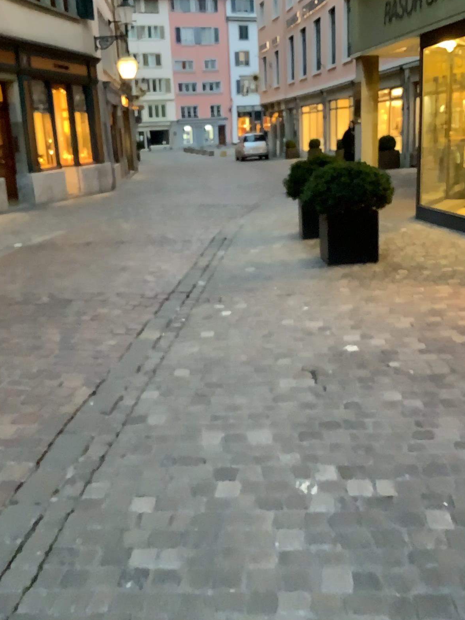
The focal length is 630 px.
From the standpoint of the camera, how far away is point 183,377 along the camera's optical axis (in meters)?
3.51

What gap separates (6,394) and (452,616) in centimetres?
245

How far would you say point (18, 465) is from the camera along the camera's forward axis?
8.63ft

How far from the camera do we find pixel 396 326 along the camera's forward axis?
13.4 feet

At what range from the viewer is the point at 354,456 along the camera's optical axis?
8.36 ft

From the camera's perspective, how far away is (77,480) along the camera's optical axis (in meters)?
2.50

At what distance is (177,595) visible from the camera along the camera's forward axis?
72.9 inches

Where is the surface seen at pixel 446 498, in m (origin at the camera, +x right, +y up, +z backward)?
(0.74, -0.65, -2.23)

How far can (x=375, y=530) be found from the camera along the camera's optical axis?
6.83 ft

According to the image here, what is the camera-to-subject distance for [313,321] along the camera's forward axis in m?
4.34

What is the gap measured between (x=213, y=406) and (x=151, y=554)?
1.13 meters

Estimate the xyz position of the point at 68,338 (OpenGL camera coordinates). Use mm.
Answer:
(-1093, -192, -4210)

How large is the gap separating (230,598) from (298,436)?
101 cm

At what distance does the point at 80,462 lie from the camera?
263 cm

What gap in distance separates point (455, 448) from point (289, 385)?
38.1 inches

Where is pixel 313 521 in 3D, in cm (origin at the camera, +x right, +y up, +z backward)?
(27, -71, -215)
